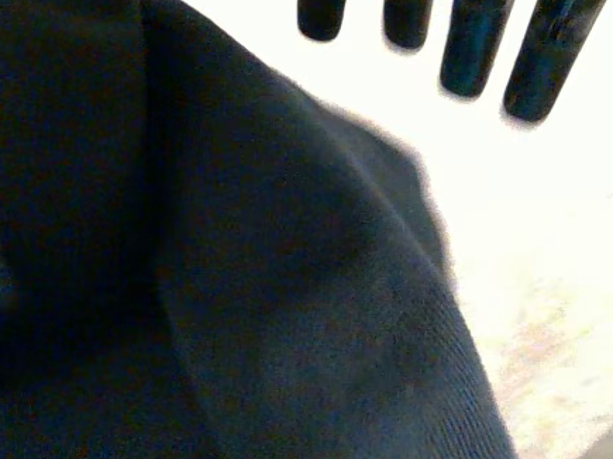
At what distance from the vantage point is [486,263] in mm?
707

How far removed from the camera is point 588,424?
0.933 m

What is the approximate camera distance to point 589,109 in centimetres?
64.3

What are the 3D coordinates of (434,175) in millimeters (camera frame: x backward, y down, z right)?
(-627, -61, 144)

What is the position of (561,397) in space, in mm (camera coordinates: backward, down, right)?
(-880, 267, 405)

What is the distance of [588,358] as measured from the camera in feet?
2.789

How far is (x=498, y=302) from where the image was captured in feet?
2.440

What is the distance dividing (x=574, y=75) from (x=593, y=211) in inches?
7.63

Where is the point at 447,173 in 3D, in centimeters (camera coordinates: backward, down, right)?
(-63.0, -6.3, 15.9)

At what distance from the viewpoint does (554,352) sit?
2.697 feet

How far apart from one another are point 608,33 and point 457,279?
328mm

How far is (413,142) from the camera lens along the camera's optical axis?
601 millimetres

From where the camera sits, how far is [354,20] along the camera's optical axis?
526 mm

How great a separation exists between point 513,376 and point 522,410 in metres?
0.081

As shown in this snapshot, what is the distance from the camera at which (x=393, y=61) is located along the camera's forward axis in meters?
0.555
